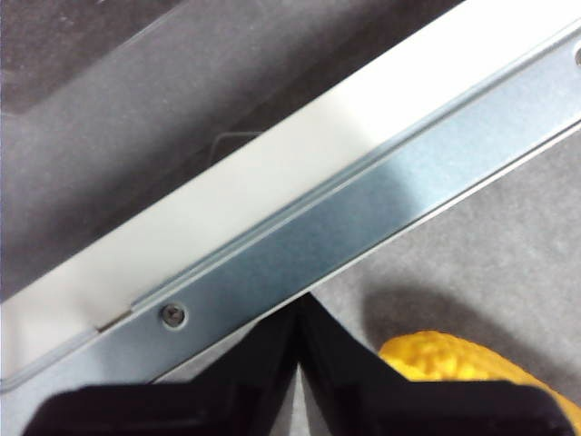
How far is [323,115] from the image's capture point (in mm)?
106

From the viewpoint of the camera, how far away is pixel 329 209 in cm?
10.6

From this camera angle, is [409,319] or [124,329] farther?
[409,319]

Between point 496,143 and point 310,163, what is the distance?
4.6 cm

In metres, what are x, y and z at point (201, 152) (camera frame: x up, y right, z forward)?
(0.025, -0.036, 0.153)

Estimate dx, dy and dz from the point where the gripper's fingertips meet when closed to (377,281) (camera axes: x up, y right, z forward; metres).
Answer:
(0.005, 0.030, 0.038)

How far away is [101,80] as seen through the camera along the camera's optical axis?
0.15 meters

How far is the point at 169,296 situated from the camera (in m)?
0.11

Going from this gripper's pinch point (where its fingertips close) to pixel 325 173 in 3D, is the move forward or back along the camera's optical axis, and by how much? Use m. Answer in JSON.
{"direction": "back", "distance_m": 0.017}

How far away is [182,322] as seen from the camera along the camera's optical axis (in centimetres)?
11.0

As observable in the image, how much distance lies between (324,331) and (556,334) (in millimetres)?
118

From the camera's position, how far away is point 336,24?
5.70 inches

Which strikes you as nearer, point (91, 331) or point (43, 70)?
point (91, 331)

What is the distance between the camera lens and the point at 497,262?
0.16 meters

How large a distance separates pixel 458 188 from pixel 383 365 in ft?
0.16

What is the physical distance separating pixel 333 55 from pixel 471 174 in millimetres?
71

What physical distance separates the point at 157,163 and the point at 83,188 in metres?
0.03

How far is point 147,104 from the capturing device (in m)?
0.15

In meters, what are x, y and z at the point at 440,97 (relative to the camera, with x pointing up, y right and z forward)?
(0.030, 0.036, 0.103)

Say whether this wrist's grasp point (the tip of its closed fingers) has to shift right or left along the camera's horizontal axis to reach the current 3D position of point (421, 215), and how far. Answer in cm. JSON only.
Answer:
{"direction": "right", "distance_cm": 3.1}

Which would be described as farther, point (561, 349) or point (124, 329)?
point (561, 349)

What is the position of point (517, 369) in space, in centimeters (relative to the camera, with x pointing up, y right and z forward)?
(-5.2, 7.6, 14.2)

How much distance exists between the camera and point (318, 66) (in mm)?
147

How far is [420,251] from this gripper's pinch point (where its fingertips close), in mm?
61

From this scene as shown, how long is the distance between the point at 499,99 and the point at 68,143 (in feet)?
0.47
